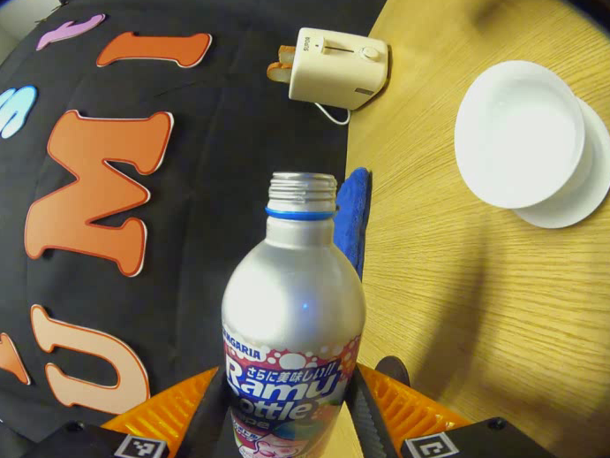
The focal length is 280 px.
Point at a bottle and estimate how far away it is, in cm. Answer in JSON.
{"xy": [294, 309], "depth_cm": 8.9}
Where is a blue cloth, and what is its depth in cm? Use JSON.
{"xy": [353, 200], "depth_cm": 42.2}
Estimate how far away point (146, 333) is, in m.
0.48
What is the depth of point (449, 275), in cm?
19.9
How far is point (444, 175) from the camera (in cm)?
22.0
